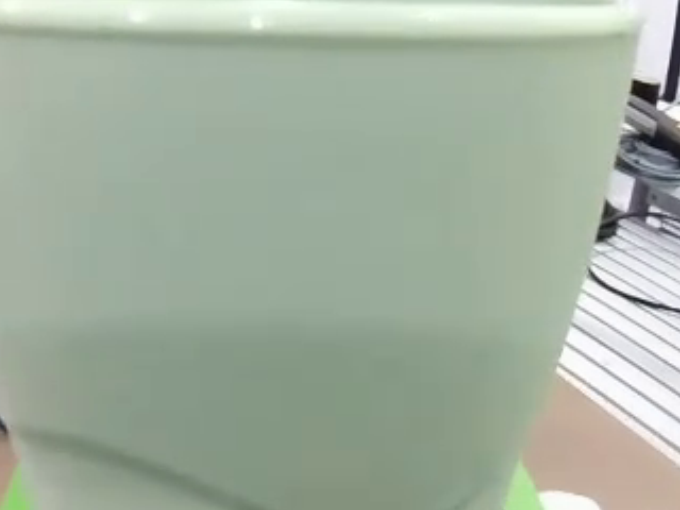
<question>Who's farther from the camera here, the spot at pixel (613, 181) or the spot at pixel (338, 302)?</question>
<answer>The spot at pixel (613, 181)</answer>
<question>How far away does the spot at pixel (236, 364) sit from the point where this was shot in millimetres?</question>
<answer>Around 66 millimetres</answer>
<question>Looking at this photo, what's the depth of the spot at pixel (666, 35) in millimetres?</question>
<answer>Around 2389 millimetres</answer>
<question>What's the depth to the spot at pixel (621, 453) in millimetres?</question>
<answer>Around 274 millimetres</answer>
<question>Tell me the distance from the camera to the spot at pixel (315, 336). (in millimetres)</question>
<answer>Around 65 millimetres</answer>
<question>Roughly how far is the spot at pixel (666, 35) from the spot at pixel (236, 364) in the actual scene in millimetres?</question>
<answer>Around 2687 millimetres</answer>
